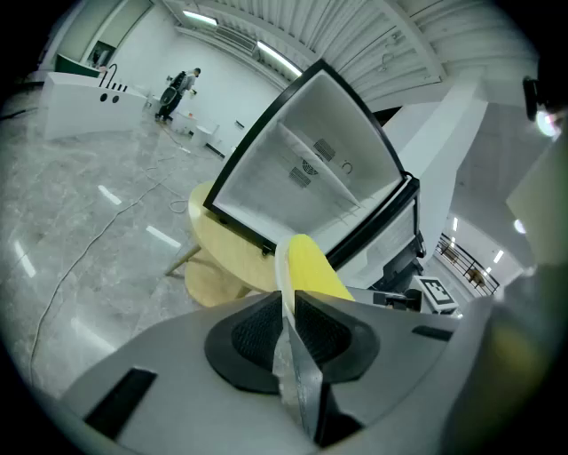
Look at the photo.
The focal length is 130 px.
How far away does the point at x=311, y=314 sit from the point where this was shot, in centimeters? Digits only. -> 8.4
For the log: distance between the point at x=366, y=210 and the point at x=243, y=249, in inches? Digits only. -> 15.2
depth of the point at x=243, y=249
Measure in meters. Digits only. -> 0.338
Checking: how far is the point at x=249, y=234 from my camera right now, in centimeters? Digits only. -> 36.9
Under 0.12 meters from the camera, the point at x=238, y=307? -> yes
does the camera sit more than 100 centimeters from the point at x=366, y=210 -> no
